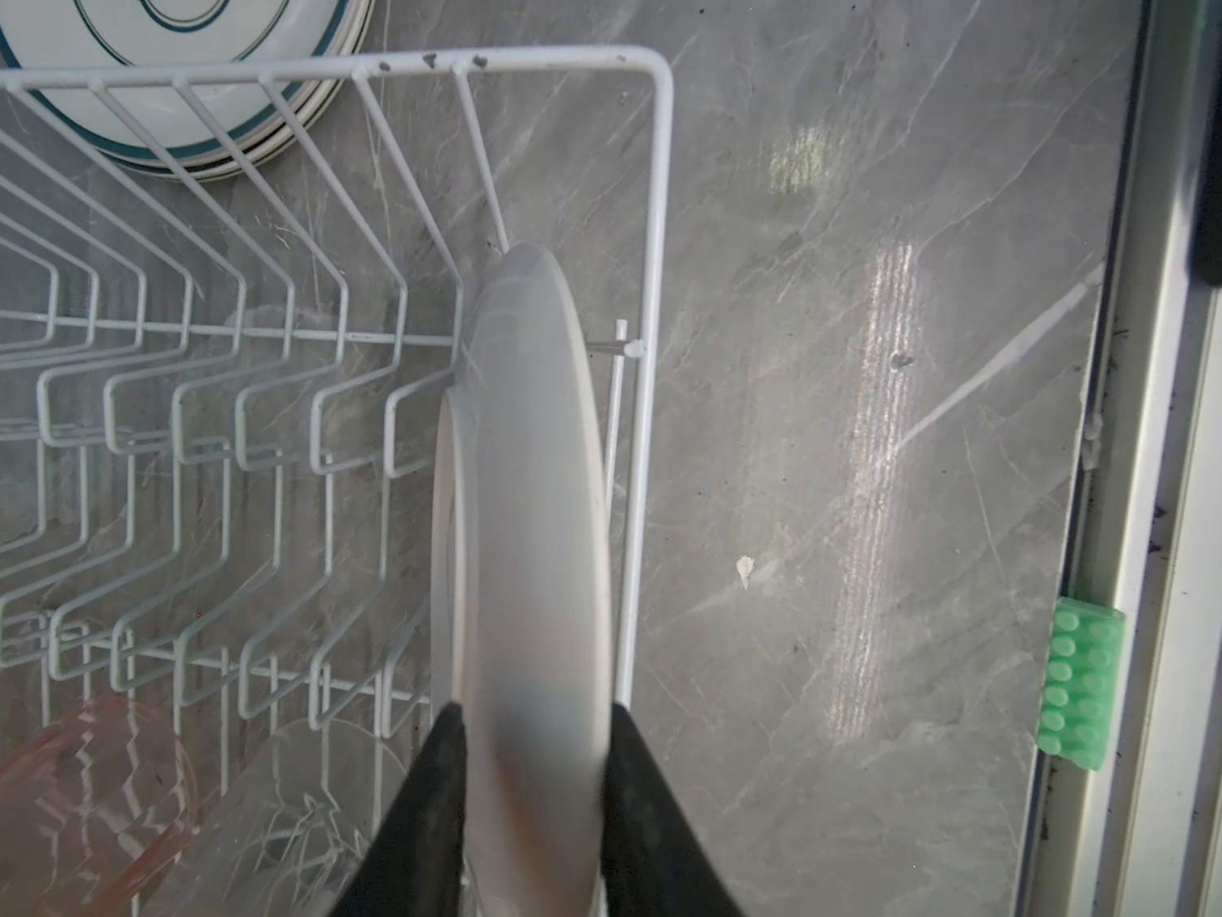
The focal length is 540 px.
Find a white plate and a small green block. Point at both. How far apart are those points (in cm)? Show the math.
White plate: at (79, 8), depth: about 24.0 cm
Small green block: at (1087, 628), depth: about 21.6 cm
Gap across the image: about 48.9 cm
Depth gap = 24.0 - 21.6 = 2.4 cm
Total distance = sqrt(gap across the image^2 + depth gap^2) = sqrt(48.9^2 + 2.4^2) = 49.0 cm
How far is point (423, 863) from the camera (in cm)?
6.2
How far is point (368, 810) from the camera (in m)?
0.275
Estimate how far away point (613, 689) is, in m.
0.124
